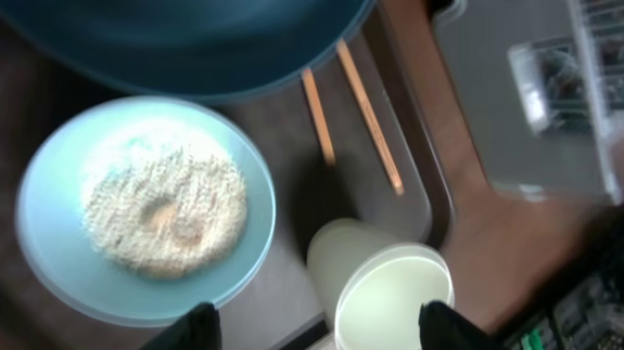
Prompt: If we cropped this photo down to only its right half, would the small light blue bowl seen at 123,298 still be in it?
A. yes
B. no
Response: B

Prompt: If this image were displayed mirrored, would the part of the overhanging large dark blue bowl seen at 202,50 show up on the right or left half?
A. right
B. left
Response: A

